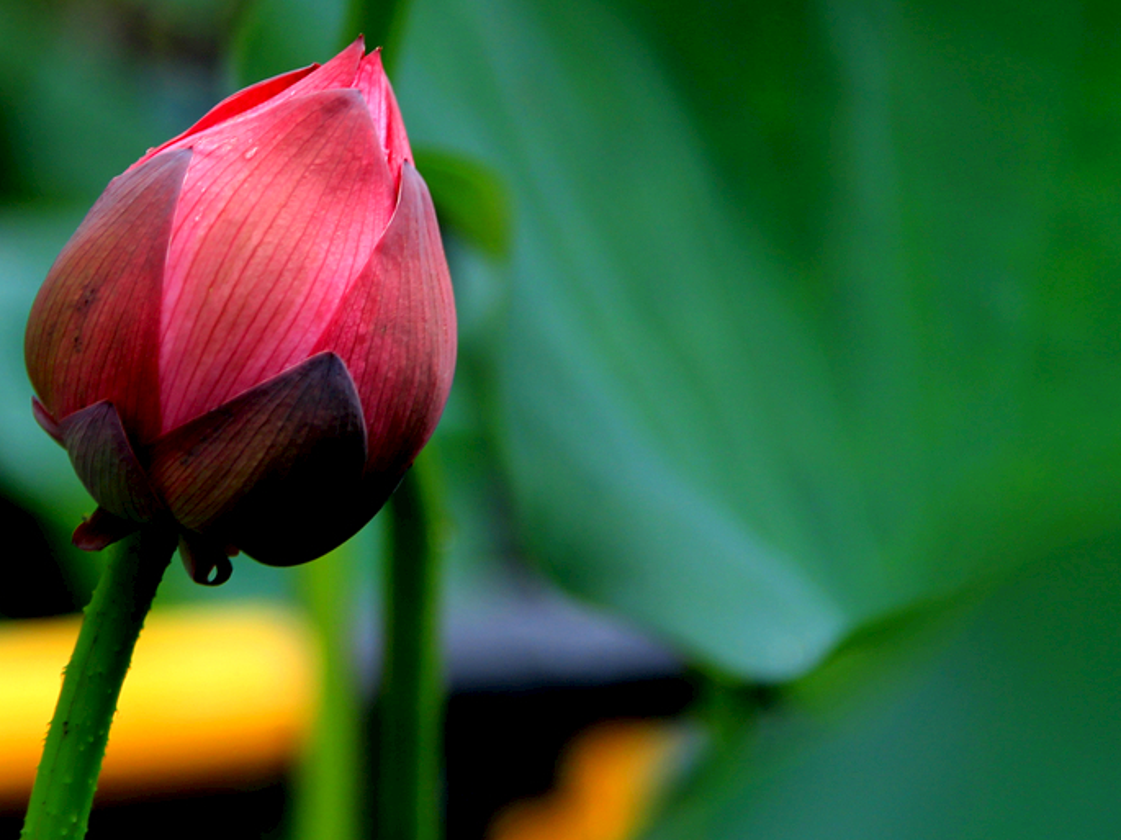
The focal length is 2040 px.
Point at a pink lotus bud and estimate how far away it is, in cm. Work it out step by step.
Position in the image: (251, 323)
Edge pixels: (185, 559), (362, 46)
Apparent span = sqrt((362 - 185)^2 + (559 - 46)^2) = 543 px
Actual span: about 9.9 cm
Depth = focal length * actual span / apparent span = 2040 * 9.9 / 543 = 37.2 cm
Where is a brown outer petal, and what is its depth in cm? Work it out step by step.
Position in the image: (400, 338)
Edge pixels: (380, 501), (409, 164)
Apparent span = sqrt((409 - 380)^2 + (501 - 164)^2) = 338 px
Actual span: about 6.2 cm
Depth = focal length * actual span / apparent span = 2040 * 6.2 / 338 = 37.4 cm
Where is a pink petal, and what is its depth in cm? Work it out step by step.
Position in the image: (267, 244)
Edge pixels: (171, 428), (341, 94)
Apparent span = sqrt((341 - 171)^2 + (428 - 94)^2) = 375 px
Actual span: about 6.9 cm
Depth = focal length * actual span / apparent span = 2040 * 6.9 / 375 = 37.5 cm
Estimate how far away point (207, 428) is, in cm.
36.6
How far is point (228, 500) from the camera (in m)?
0.369
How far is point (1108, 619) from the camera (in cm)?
38.9
